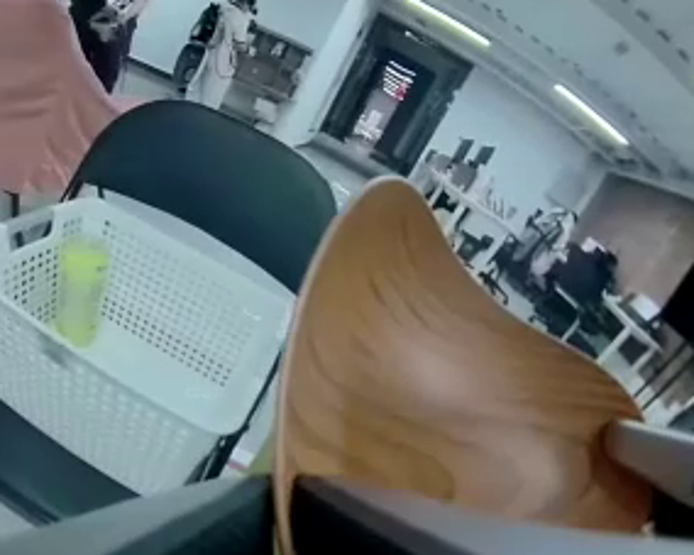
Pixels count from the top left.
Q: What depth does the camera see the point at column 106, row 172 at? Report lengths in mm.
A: I'd say 489 mm.
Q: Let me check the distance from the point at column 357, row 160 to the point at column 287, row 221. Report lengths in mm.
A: It comes to 5574 mm.
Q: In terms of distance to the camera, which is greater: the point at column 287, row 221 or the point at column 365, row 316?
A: The point at column 287, row 221, it's more distant.
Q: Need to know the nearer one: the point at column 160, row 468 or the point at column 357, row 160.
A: The point at column 160, row 468.
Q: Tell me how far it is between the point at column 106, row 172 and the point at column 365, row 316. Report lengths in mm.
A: Looks like 541 mm.
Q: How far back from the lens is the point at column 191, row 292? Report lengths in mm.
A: 498 mm.
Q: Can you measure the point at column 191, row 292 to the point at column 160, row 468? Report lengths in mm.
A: ~254 mm
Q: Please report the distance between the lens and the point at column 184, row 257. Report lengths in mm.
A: It's 482 mm away.
